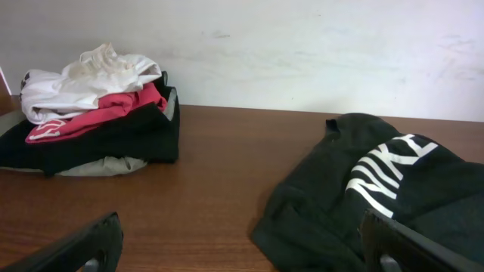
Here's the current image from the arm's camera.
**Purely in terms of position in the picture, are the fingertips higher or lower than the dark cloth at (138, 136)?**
Lower

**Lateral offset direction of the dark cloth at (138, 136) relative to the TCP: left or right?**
Left

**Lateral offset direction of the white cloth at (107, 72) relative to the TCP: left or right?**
Left

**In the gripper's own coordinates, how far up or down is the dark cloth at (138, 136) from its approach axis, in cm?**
Down: 10.1 cm

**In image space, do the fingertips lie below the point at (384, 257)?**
No

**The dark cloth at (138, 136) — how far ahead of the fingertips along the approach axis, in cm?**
About 28.4 cm

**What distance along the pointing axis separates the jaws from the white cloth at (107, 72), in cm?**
About 35.2 cm

